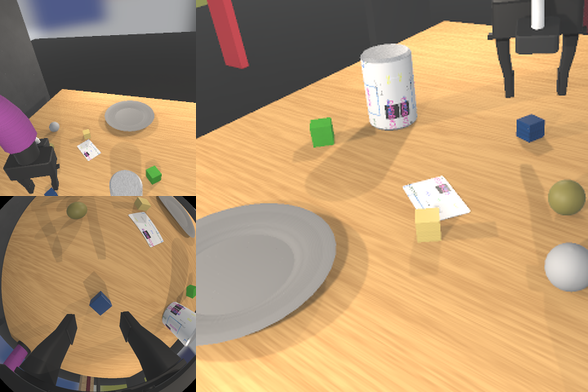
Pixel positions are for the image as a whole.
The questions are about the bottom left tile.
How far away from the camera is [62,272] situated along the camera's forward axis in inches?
5.37

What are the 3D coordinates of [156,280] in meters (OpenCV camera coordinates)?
(0.125, -0.030, 0.139)

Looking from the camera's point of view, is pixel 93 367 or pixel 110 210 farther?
pixel 93 367

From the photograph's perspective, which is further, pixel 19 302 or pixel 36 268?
pixel 19 302

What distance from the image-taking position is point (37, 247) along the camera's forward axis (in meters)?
0.12

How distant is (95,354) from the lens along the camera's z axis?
0.20 meters

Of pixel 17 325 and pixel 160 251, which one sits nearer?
pixel 160 251

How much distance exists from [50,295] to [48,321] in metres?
0.07

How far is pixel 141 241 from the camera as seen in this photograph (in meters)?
0.12

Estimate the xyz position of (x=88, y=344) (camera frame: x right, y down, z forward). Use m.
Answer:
(-0.027, 0.135, 0.186)

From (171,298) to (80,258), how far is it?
0.24m

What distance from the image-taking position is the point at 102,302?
4.89 inches

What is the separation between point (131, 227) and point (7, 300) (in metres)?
0.42

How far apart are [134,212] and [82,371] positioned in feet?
1.97

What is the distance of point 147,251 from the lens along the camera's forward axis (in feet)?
0.41

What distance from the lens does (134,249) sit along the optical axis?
0.406 feet

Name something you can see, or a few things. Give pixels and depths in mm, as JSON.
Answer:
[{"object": "card", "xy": [147, 228], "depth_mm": 107}, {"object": "block", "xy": [188, 291], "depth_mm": 137}, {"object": "ball", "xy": [76, 210], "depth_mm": 76}, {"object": "cube", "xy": [100, 303], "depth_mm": 125}, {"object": "can", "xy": [178, 321], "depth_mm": 106}]

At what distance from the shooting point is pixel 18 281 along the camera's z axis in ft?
0.45
